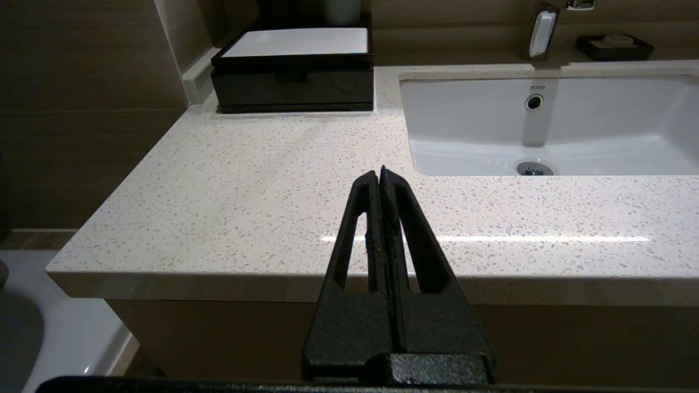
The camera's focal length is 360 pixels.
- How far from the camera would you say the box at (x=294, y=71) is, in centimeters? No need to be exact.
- Around 46 cm
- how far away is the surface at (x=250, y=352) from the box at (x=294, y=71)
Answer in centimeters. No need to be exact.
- Around 34 cm
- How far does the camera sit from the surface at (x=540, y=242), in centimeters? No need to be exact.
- Around 29 cm
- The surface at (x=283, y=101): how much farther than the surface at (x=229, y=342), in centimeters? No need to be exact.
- Around 13 cm
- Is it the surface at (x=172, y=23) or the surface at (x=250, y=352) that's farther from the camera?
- The surface at (x=172, y=23)
